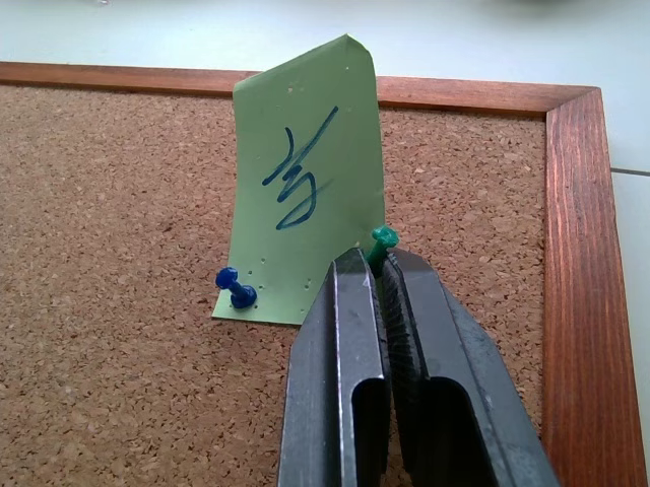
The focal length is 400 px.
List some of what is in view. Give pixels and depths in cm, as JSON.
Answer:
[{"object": "green pushpin", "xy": [381, 241], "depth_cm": 9.7}, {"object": "green note", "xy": [302, 193], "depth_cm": 11.2}]

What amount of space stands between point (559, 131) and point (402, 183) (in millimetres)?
57

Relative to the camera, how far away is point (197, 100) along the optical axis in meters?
0.18

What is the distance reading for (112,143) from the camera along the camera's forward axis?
170 mm

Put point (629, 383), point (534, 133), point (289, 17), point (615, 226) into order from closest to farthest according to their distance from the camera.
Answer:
point (629, 383) < point (615, 226) < point (534, 133) < point (289, 17)

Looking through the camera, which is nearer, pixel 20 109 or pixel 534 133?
pixel 534 133

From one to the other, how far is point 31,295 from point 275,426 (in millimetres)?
92

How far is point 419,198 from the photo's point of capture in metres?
0.13

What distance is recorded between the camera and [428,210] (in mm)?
124

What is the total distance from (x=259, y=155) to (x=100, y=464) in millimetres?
88

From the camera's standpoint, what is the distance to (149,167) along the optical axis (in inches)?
6.16

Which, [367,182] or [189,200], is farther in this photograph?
[189,200]

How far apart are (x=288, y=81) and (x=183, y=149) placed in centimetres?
6.8

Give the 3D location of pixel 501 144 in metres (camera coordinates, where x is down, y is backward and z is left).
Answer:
(-0.034, -0.137, -0.063)

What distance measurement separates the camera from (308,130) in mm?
110

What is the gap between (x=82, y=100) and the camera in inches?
7.70

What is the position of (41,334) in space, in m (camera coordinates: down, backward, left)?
(0.027, -0.116, 0.082)

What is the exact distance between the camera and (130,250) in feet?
0.43
